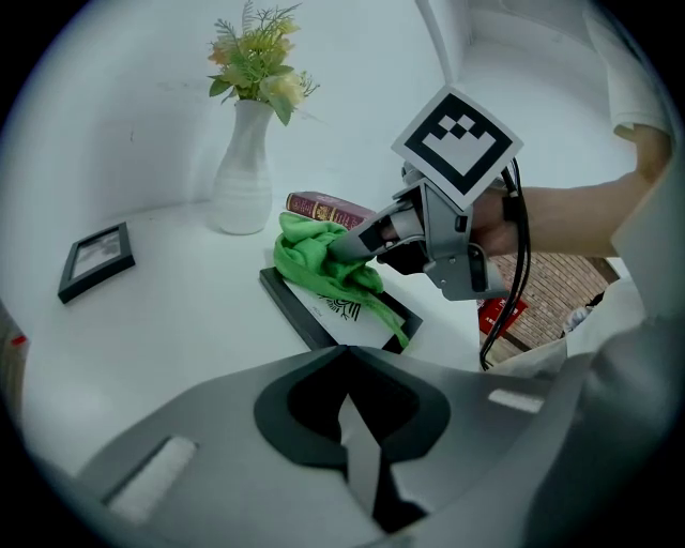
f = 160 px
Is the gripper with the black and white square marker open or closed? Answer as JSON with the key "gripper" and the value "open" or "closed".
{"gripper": "closed"}
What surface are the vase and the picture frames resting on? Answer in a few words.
a white tabletop
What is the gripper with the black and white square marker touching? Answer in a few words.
a green cloth
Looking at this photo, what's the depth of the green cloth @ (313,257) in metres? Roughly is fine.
Approx. 0.17 m
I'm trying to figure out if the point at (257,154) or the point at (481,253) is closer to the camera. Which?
The point at (481,253)
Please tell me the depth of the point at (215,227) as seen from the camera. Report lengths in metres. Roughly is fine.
Approx. 0.23 m
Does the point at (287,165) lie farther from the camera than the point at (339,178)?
No
